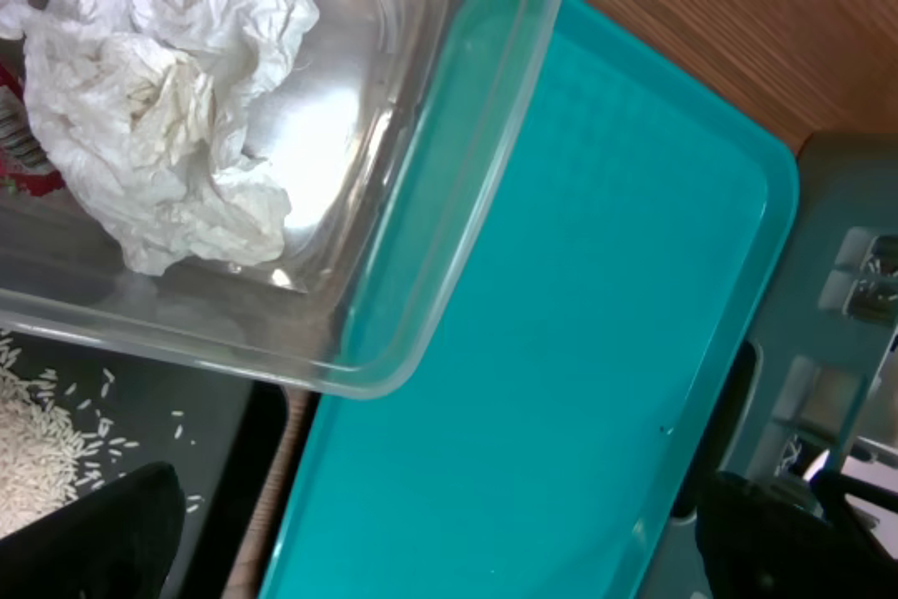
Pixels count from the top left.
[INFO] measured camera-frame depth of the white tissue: 17.8 cm
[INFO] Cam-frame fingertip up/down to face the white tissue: up
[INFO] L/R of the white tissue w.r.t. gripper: left
